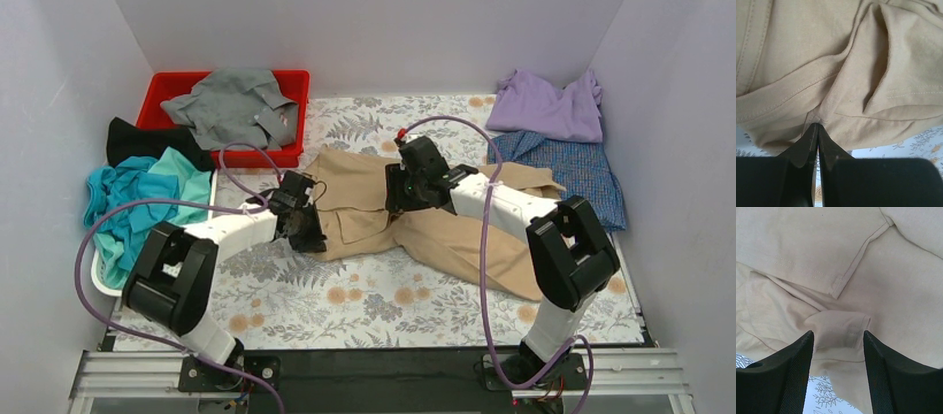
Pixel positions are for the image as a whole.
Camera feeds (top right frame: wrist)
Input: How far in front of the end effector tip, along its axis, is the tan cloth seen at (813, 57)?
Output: around 2.2 centimeters
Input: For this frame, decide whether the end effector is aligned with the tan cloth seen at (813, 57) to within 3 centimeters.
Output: no
